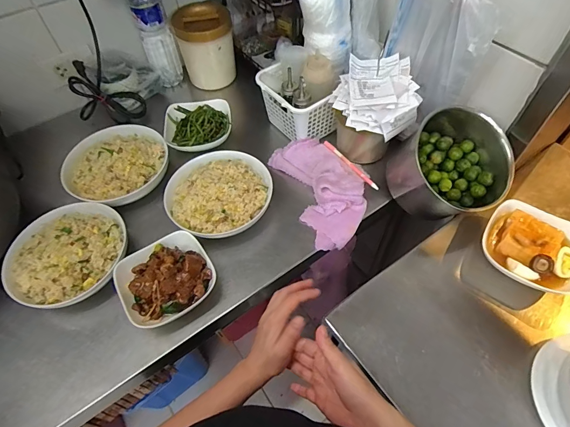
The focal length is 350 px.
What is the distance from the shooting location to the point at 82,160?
0.708 metres

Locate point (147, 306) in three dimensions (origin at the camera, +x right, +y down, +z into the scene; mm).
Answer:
(-219, 149, 559)

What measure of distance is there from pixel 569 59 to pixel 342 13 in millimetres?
377

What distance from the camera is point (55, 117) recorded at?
0.865 meters

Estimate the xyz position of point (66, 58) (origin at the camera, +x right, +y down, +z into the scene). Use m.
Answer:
(-0.501, -0.355, 0.808)

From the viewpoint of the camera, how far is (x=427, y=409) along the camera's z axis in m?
0.492

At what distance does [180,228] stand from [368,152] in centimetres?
41.0

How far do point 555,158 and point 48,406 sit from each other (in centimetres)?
101.3

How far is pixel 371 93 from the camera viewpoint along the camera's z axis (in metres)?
0.629

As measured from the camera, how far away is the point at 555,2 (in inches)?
20.06

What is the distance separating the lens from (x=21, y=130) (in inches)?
31.78

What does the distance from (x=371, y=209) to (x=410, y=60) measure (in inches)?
11.22

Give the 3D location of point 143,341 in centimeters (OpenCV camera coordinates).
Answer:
(-22.4, 20.3, 55.6)

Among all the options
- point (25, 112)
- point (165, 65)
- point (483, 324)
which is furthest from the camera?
point (165, 65)

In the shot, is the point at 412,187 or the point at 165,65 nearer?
the point at 412,187

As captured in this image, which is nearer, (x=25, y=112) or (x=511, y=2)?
(x=511, y=2)

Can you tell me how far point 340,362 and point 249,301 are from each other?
0.795 ft

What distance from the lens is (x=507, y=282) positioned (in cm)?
59.1

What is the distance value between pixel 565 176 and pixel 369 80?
441 millimetres

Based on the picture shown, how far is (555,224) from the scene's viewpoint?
1.951 feet

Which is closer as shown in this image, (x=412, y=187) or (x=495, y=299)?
(x=495, y=299)

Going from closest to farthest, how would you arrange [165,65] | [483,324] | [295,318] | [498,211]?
[295,318]
[483,324]
[498,211]
[165,65]

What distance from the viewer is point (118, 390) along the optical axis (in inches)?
20.60
